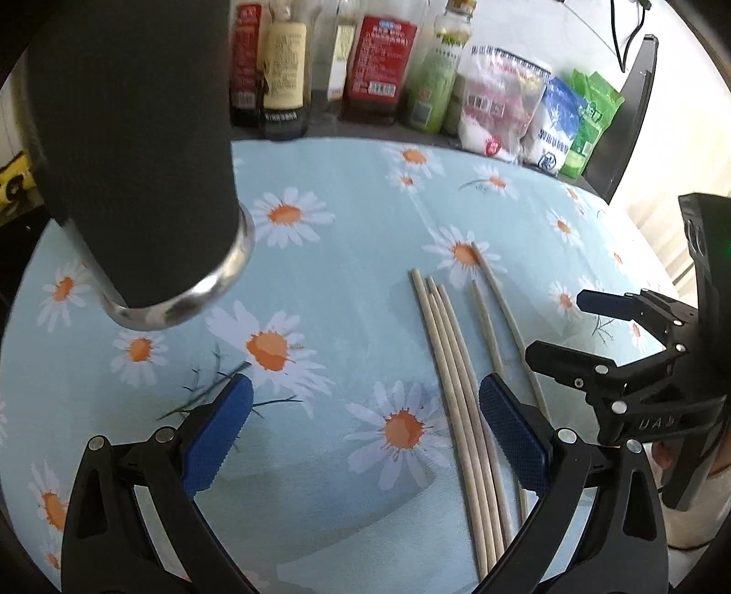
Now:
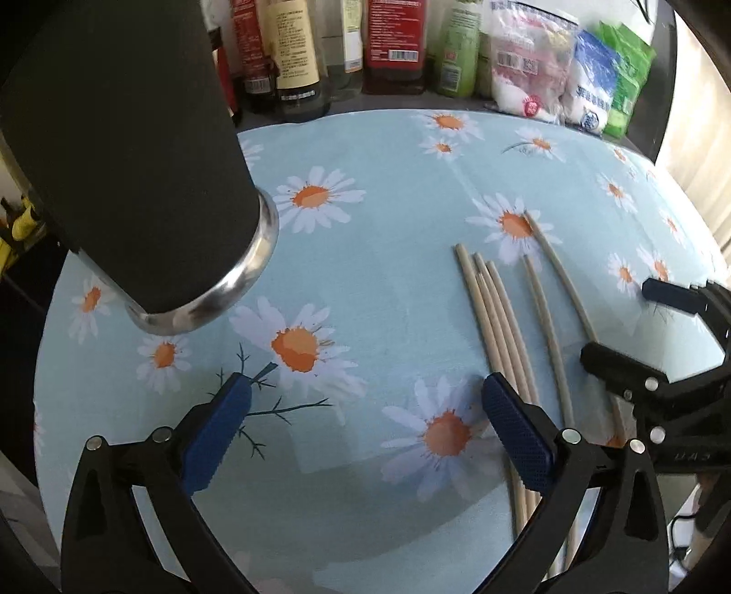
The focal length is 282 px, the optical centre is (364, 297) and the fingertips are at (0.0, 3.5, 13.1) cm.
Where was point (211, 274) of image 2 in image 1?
[192, 275]
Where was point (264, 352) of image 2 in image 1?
[239, 352]
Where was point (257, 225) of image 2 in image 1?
[236, 235]
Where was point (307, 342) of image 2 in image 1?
[278, 344]
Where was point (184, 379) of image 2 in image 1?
[160, 374]
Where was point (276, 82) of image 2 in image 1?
[263, 100]
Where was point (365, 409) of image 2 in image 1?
[331, 406]
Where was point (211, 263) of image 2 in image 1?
[193, 265]
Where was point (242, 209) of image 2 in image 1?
[225, 218]
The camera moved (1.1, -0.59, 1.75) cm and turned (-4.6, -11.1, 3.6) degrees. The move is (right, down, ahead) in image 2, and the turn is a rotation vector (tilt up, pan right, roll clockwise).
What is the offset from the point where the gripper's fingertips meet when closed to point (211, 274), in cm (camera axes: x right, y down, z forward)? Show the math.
In image 1: (192, 275)
Lens distortion: too large to triangulate
Depth ≈ 12.5 cm
Right of the camera ≈ -7.6 cm
Down from the camera ≈ -1.2 cm
From the fingertips = (right, down, depth) - fingertips = (-7.6, -1.2, 12.5) - (0.0, 3.5, 13.1) = (-7.6, -4.7, -0.6) cm
Between the fingers? no
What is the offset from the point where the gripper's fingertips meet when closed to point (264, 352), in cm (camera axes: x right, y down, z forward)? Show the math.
In image 1: (239, 352)
Lens distortion: too large to triangulate
Depth ≈ 12.1 cm
Right of the camera ≈ -4.6 cm
Down from the camera ≈ 2.5 cm
From the fingertips = (right, down, depth) - fingertips = (-4.6, 2.5, 12.1) - (0.0, 3.5, 13.1) = (-4.6, -1.0, -1.0) cm
Between the fingers? maybe
